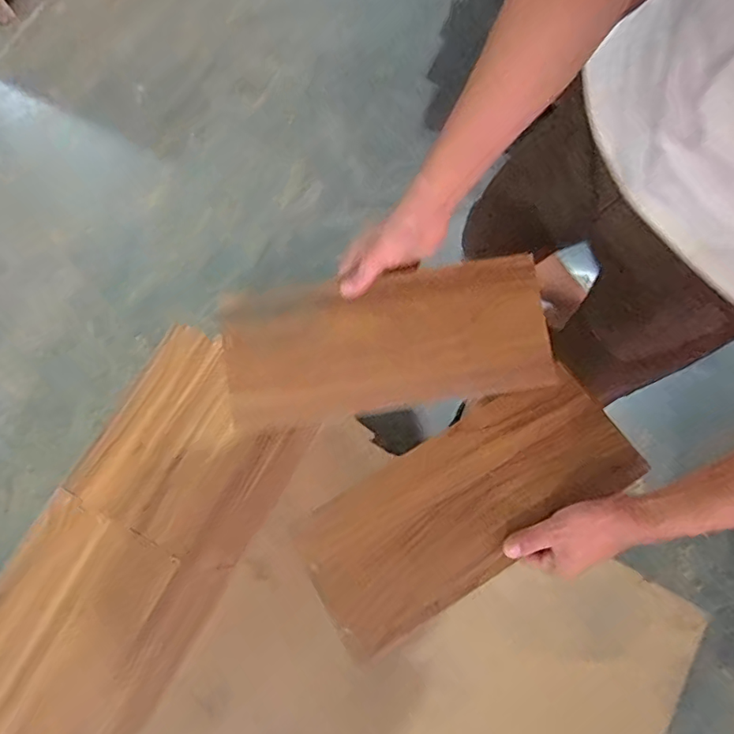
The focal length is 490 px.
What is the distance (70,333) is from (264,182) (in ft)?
2.266

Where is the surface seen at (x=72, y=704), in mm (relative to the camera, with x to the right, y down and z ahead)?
(-448, 513, 751)

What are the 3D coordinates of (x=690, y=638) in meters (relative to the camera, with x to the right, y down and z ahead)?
(0.637, 0.533, 0.971)

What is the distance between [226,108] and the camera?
5.069 feet

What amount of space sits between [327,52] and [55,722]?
5.610 feet

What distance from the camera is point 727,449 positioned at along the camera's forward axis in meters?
1.100

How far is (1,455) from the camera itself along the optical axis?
4.015 ft

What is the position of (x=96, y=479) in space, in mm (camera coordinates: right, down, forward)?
(-464, 193, 848)

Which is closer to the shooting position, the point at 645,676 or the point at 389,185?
the point at 645,676

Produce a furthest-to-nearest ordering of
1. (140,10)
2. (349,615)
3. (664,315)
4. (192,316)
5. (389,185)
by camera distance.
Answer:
(140,10) > (389,185) > (192,316) > (664,315) > (349,615)

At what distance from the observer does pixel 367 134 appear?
1.500 m

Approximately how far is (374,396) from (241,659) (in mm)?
903

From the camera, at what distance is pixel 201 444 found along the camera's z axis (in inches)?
33.67

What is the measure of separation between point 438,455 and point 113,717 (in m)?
0.715

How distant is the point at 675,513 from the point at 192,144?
1.600 m

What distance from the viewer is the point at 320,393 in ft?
1.720

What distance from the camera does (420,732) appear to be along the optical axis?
100.5 centimetres

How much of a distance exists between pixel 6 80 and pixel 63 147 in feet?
0.851

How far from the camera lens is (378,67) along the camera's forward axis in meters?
1.515

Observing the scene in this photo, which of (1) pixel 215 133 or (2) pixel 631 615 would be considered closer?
(2) pixel 631 615

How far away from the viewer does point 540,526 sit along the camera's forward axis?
474 millimetres

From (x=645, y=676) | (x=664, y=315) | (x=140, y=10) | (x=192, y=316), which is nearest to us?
(x=664, y=315)

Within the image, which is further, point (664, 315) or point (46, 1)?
point (46, 1)
